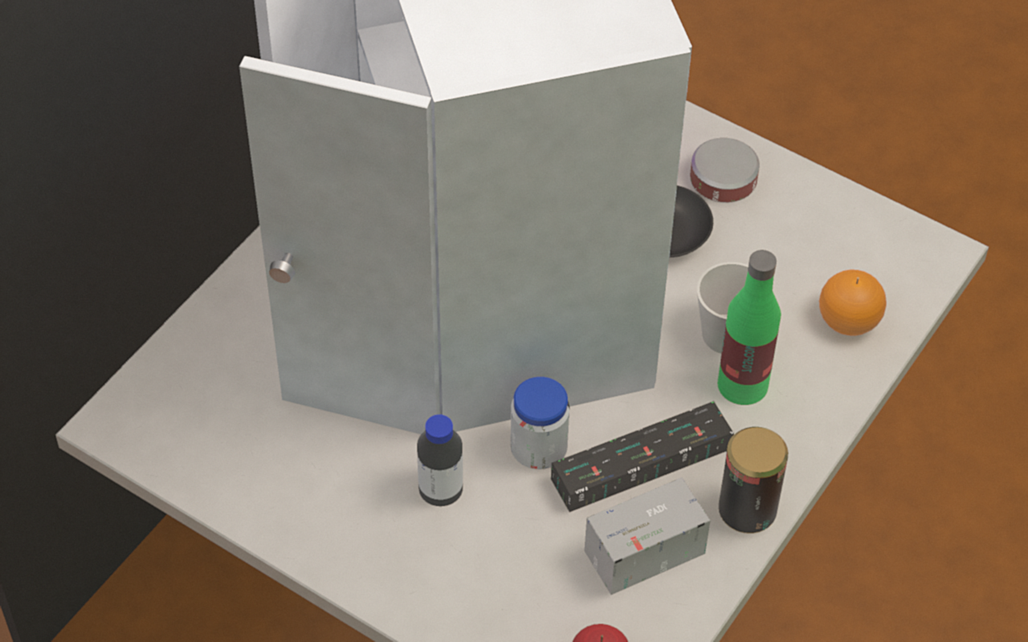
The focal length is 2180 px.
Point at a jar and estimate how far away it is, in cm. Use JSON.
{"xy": [540, 422], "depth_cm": 240.1}
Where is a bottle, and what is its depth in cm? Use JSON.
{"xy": [751, 335], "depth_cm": 242.7}
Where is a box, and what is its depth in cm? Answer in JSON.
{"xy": [646, 535], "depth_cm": 234.3}
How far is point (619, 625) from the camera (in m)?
2.356
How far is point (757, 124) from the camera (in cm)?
379.9
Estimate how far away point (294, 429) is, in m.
2.507
